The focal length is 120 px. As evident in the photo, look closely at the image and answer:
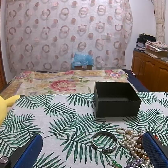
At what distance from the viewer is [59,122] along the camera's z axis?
32.9cm

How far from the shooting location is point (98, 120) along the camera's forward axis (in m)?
0.338

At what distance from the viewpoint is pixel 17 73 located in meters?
2.151

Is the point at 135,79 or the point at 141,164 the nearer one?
the point at 141,164

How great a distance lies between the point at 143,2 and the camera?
186.5cm

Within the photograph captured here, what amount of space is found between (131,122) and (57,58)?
6.638 ft

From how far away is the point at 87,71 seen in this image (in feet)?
5.143

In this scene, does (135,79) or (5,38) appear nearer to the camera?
(135,79)

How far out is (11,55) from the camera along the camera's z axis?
2.001 m

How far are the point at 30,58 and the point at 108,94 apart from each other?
6.605ft

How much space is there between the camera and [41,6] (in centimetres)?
175.8

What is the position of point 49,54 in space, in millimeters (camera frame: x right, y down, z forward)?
(-614, -538, 2112)

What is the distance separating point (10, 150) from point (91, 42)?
2142mm

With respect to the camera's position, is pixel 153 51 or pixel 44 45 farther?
pixel 44 45

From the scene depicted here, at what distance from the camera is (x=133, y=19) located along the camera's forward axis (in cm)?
200.8

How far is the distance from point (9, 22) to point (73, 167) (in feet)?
7.967

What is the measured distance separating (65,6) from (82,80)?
142.2 cm

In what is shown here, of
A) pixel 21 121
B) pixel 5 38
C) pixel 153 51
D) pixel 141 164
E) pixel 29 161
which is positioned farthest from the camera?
pixel 5 38

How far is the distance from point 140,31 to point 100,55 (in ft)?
3.098

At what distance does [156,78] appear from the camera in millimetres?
1626

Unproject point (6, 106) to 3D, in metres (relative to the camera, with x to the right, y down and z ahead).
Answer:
(-0.475, 0.119, 0.642)

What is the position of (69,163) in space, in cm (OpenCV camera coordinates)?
(-3.2, 15.9, 21.5)

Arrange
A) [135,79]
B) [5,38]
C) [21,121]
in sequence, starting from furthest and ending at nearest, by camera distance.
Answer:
[5,38]
[135,79]
[21,121]
